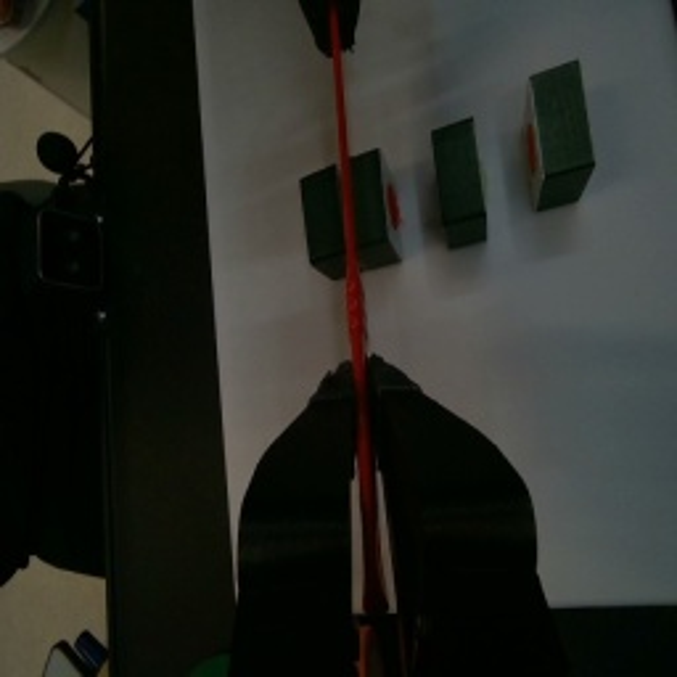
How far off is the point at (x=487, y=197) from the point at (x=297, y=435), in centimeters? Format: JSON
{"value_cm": 17.7}
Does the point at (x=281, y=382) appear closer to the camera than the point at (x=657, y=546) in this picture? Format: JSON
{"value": false}
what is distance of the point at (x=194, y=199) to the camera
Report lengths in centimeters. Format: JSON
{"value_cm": 29.4}
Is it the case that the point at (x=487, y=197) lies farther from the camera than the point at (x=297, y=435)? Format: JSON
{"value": true}
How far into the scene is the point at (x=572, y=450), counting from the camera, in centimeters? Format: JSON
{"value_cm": 20.5}
